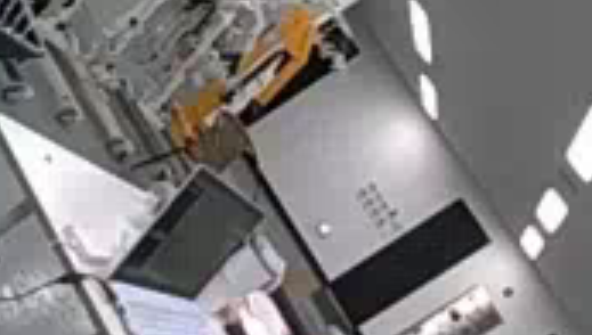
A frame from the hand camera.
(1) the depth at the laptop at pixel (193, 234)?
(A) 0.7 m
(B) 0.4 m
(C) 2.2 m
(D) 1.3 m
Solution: D
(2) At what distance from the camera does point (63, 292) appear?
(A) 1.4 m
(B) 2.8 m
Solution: B
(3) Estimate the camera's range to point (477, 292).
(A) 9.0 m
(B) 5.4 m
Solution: A
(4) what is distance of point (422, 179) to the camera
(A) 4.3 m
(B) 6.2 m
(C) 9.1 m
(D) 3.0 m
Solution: C
